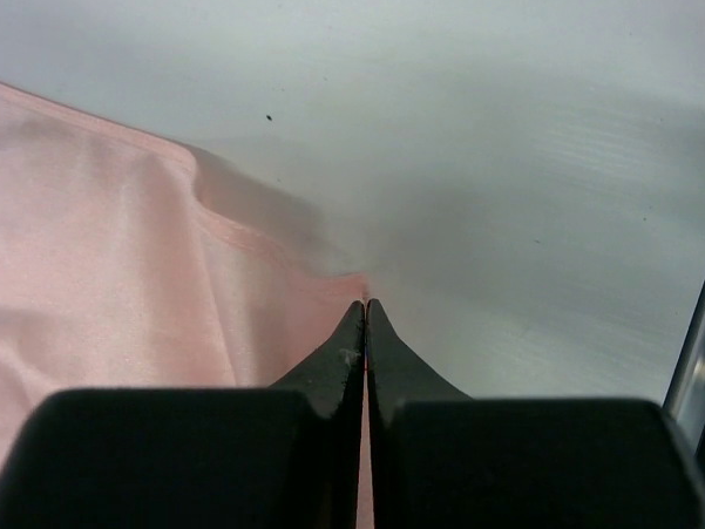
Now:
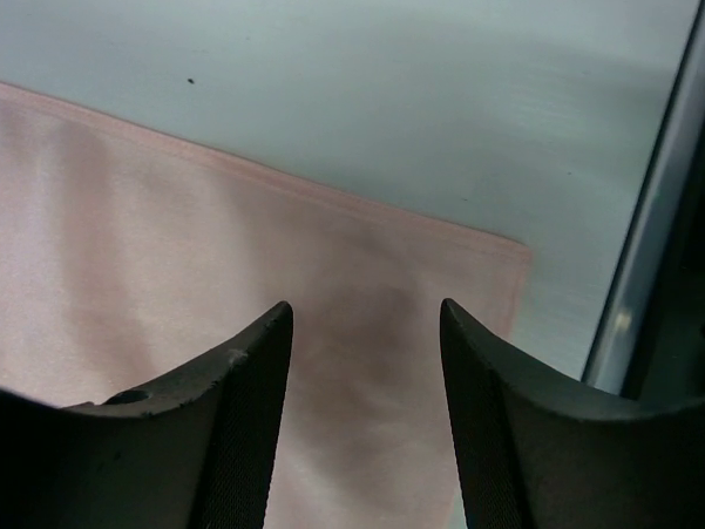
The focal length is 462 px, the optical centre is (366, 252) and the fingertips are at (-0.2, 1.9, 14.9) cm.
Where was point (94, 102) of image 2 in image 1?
[177, 136]
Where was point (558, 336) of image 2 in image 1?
[633, 381]
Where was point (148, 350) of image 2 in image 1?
[220, 375]
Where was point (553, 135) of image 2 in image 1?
[629, 180]
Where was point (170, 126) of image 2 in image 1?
[248, 160]
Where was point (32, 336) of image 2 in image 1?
[112, 356]
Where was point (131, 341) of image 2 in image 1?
[205, 366]
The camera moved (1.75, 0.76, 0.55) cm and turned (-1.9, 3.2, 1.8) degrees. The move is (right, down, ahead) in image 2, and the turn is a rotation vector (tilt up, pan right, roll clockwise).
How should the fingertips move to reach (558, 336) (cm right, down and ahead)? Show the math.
Match in image 1: (633, 381)
Lens distortion: small
Without the rotation = (633, 381) rotated by (1.9, -3.2, -1.8) degrees = (601, 353)
Shift in x = 601 − 558 = 43 px
Pixels from centre = 601 − 366 = 235 px
Depth = (focal length × move right − pixels from centre × move ahead) ÷ shift = (462 × 1.75 − 235 × 0.55) ÷ 43 = (808.5 − 129.25) ÷ 43 = 679.25 ÷ 43 = 15.8 cm
Right of the camera = (x − centre x) × depth ÷ focal length = (558 − 366) × 15.8 ÷ 462 = 6.6 cm
Down from the camera = (y − centre y) × depth ÷ focal length = (336 − 252) × 15.8 ÷ 462 = 2.9 cm
Offset = (right, down, depth) − fingertips = (6.6, 2.9, 15.8) − (-0.2, 1.9, 14.9) = (6.8, 1.0, 0.9) cm
Between the fingers? no
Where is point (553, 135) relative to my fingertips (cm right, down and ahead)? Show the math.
Match in image 1: (629, 180)
Lens distortion: small
Without the rotation = (629, 180) rotated by (1.9, -3.2, -1.8) degrees = (595, 159)
Shift in x = 595 − 553 = 42 px
Pixels from centre = 595 − 366 = 229 px
Depth = (focal length × move right − pixels from centre × move ahead) ÷ shift = (462 × 1.75 − 229 × 0.55) ÷ 42 = (808.5 − 125.95) ÷ 42 = 682.55 ÷ 42 = 16.3 cm
Right of the camera = (x − centre x) × depth ÷ focal length = (553 − 366) × 16.3 ÷ 462 = 6.6 cm
Down from the camera = (y − centre y) × depth ÷ focal length = (135 − 252) × 16.3 ÷ 462 = -4.1 cm
Offset = (right, down, depth) − fingertips = (6.6, -4.1, 16.3) − (-0.2, 1.9, 14.9) = (6.8, -6.0, 1.4) cm
Between the fingers? no
